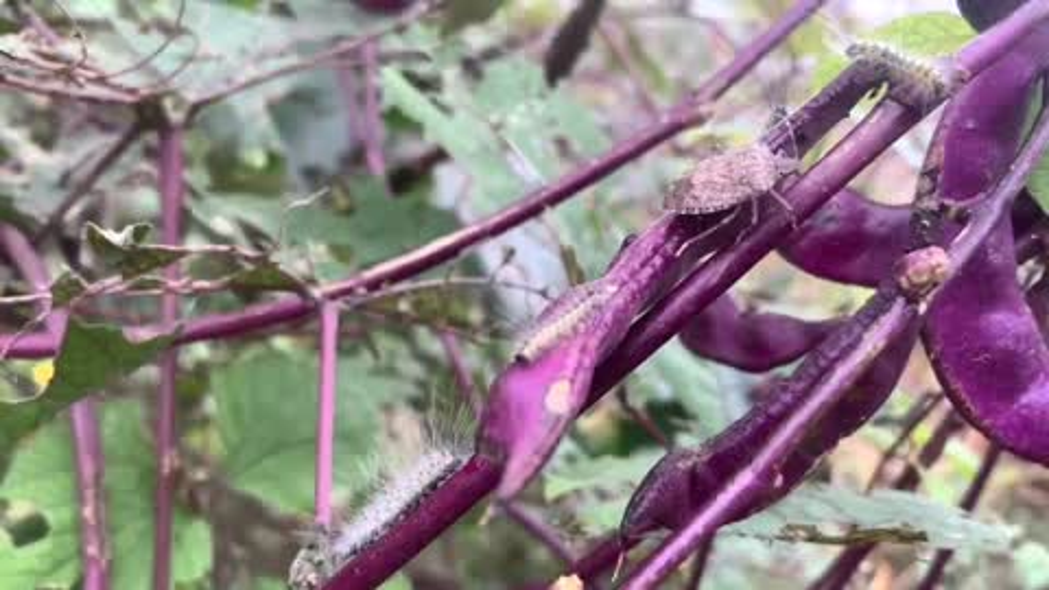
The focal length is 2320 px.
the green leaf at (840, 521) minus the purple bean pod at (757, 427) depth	7.3 centimeters
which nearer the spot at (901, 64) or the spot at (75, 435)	the spot at (901, 64)
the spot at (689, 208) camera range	28.3 centimeters
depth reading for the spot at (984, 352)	29.4 centimeters
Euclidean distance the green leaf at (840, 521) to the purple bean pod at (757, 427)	7.8 centimeters
